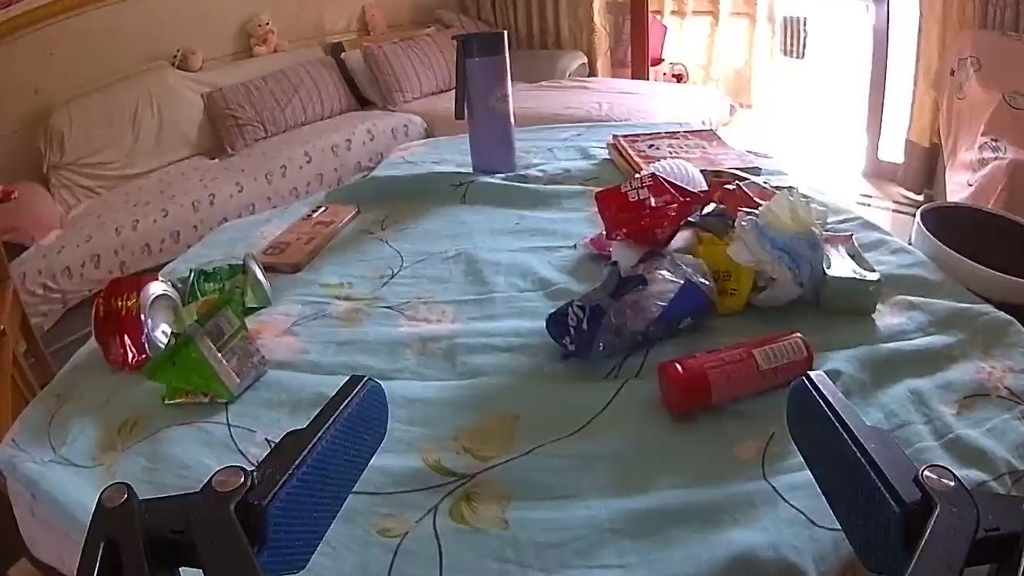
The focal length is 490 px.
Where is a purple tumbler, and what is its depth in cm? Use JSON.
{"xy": [482, 60], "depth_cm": 56.3}
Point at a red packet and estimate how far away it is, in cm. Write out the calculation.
Position in the image: (644, 213)
Edges: (595, 199), (687, 217)
Span in the image = sqrt((687 - 595)^2 + (217 - 199)^2) = 94 px
Physical span ≈ 7.3 cm
Distance from the camera = focal length * physical span / span in the image = 490 * 7.3 / 94 = 38.1 cm
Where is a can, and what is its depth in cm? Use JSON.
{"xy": [695, 382], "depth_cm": 24.4}
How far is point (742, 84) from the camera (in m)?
3.549
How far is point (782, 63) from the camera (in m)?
3.329
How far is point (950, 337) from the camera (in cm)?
27.4
